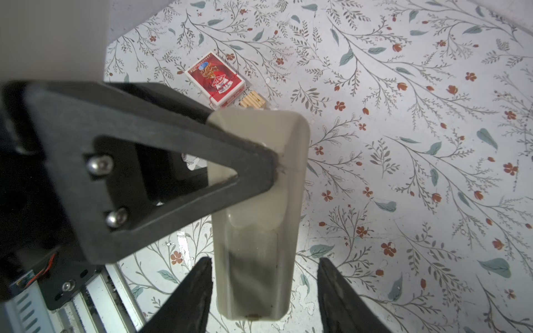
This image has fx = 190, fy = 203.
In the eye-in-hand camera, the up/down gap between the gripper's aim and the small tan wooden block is 1.4 in up.
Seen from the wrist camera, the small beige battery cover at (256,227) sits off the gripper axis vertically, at 0.7 in up.
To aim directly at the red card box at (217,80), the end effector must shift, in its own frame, up.
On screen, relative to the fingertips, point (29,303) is lower.
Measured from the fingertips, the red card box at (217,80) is 11.0 in away.
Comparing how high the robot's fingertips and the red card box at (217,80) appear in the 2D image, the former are lower.
